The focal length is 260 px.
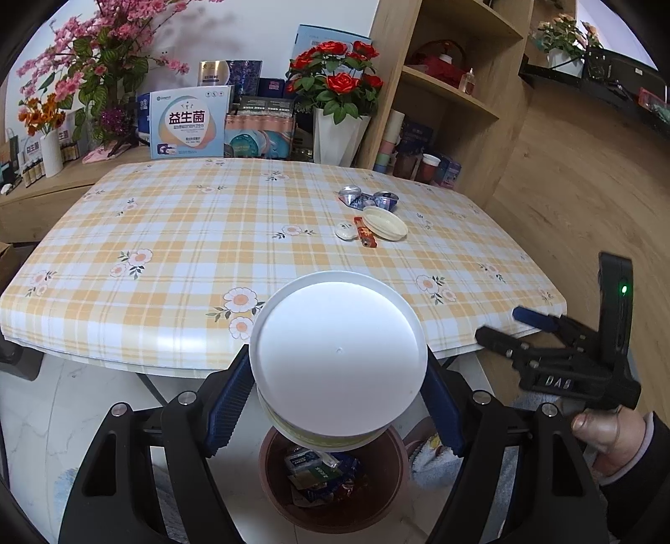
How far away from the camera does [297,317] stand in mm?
103

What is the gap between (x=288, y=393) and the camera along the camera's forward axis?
0.275 ft

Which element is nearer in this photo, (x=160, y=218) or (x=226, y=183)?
(x=160, y=218)

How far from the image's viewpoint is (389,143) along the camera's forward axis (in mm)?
717

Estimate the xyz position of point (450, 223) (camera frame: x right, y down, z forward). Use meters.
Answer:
(0.290, -0.135, 0.583)

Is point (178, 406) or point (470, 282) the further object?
point (470, 282)

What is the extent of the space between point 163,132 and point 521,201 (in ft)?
4.03

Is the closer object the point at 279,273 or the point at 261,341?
the point at 261,341

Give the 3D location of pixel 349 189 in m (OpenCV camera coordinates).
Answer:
(0.035, -0.189, 0.528)

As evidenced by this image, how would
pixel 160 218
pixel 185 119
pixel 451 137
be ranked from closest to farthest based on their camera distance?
pixel 160 218, pixel 185 119, pixel 451 137

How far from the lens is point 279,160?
652 mm

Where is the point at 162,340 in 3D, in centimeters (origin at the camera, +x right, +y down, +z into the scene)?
(-17.7, 6.5, 22.0)

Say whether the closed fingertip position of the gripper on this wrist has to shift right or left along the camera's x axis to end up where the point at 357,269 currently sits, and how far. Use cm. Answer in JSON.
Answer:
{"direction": "right", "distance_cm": 3.4}

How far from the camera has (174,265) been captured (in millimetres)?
292

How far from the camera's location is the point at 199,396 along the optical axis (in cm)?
7.4

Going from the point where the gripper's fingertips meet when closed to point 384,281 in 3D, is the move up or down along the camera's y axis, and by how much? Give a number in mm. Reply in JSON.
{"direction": "up", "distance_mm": 30}

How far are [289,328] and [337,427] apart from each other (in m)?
0.04

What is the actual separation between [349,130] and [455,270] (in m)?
0.50

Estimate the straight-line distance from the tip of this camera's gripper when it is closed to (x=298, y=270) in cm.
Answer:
21.7

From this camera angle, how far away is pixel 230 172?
0.54 meters

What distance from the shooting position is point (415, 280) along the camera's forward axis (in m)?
0.38

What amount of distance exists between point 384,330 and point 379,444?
18.38 inches

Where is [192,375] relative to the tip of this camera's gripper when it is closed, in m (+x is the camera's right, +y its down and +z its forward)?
(-0.147, 0.067, 0.096)

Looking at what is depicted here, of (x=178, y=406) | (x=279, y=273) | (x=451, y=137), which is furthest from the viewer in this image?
(x=451, y=137)

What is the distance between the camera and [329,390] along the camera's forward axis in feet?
0.28

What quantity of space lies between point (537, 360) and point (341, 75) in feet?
2.28

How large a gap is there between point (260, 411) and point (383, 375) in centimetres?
66.6
